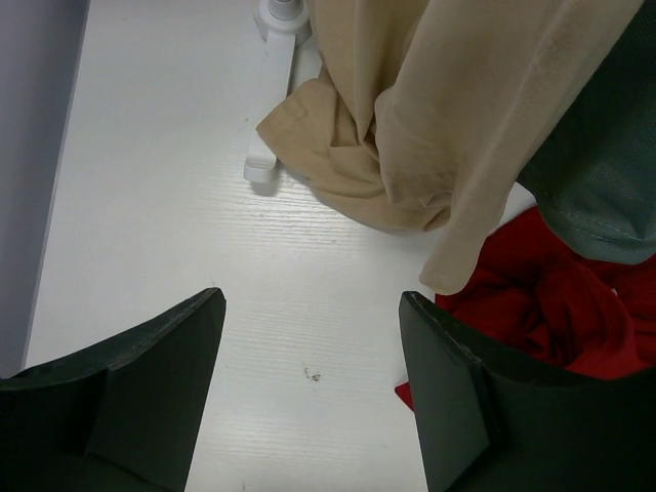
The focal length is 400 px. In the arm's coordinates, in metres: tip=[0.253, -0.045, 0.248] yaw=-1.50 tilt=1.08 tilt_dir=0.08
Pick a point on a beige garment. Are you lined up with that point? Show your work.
Beige garment: pixel (436, 96)
Where the gripper would land if lowered straight down: (323, 318)
Offset right in the picture ≈ 0.056 m
Offset up in the picture ≈ 0.091 m
Picture right, in the arm's axes = (cos(yaw), sin(yaw)) = (cos(-1.50), sin(-1.50)) = (0.071, -0.997)
Picture up, in the arm's axes = (-sin(yaw), cos(yaw)) = (0.997, 0.071)
Move = offset right × picture right + offset up × picture up = 0.056 × (0.071, -0.997) + 0.091 × (0.997, 0.071) = (0.095, -0.049) m
Goal = tip + move = (0.253, -0.045) + (0.095, -0.049) = (0.348, -0.094) m
Distance to move = √(0.095² + (-0.049)²) = 0.107 m
Lined up (within 0.02 m)? 0.107 ≥ 0.02, so no
